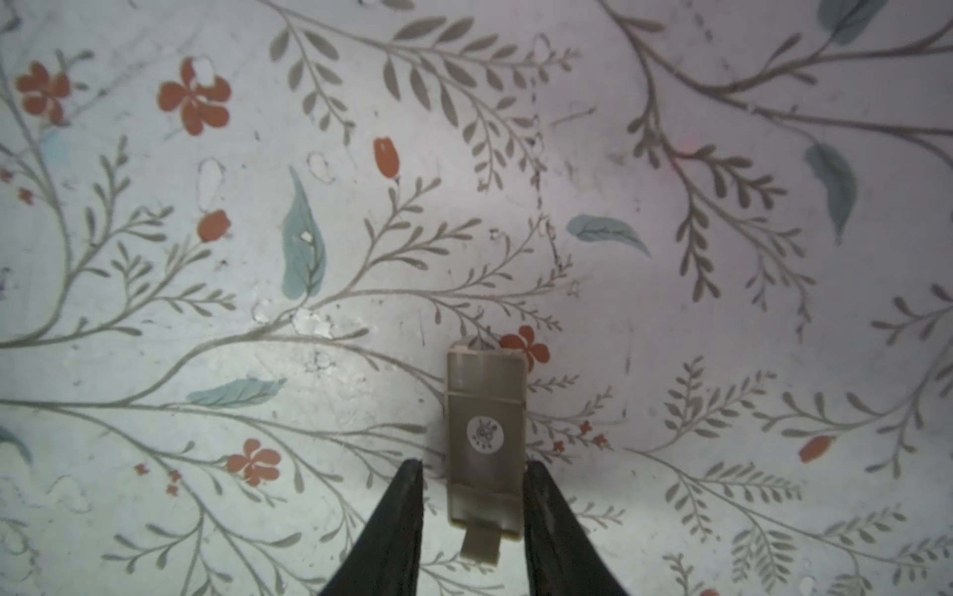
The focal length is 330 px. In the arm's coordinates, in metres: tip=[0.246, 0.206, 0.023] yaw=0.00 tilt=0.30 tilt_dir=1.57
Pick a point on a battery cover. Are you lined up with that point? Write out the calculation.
Battery cover: at (484, 433)
Where the gripper would land: (469, 475)
Error right in the picture ≈ 0.004 m
Error up in the picture ≈ 0.012 m
Picture right, in the arm's axes = (cos(yaw), sin(yaw)) = (cos(0.00), sin(0.00)) = (1.000, 0.000)
Picture up, in the arm's axes = (-sin(yaw), cos(yaw)) = (0.000, 1.000)
Move = error right · picture right + error up · picture up = 0.004 · (1.000, 0.000) + 0.012 · (0.000, 1.000) = (0.004, 0.012) m
Target = tip + move = (0.246, 0.206) + (0.004, 0.012) = (0.250, 0.218) m
Distance to move = √(0.004² + 0.012²) = 0.013 m
Lined up (within 0.02 m)? 0.013 < 0.02, so yes
